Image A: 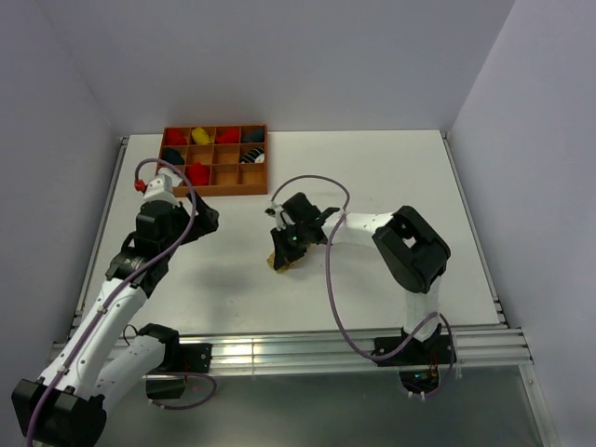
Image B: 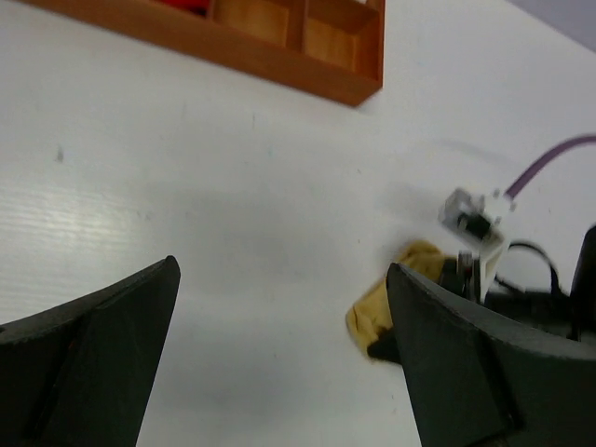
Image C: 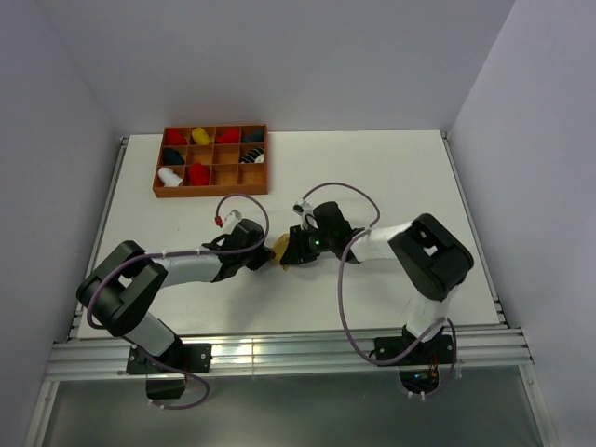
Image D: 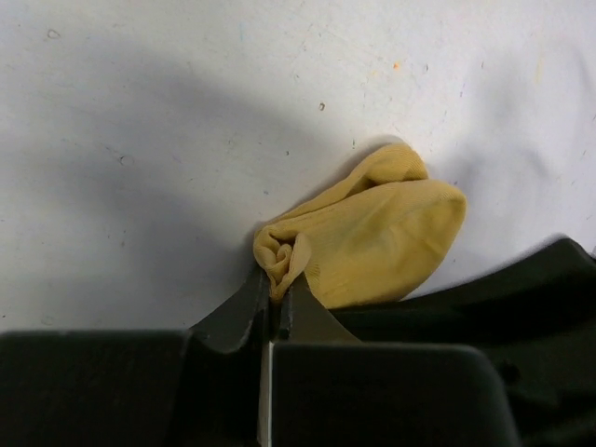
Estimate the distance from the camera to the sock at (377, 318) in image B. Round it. around 14 inches
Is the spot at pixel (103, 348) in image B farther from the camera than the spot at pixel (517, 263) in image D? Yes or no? no
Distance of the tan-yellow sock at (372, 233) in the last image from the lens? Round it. around 6 inches
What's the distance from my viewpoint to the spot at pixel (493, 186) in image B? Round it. around 19 inches
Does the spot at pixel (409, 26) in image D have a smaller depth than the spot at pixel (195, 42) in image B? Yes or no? yes
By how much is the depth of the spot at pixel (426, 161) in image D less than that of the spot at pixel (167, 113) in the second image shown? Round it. 5 inches
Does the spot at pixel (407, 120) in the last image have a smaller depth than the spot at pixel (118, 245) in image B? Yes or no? yes
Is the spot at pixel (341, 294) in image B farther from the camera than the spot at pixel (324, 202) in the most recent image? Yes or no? yes
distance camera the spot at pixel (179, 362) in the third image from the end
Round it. around 12 inches
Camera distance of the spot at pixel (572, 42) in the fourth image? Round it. around 10 inches
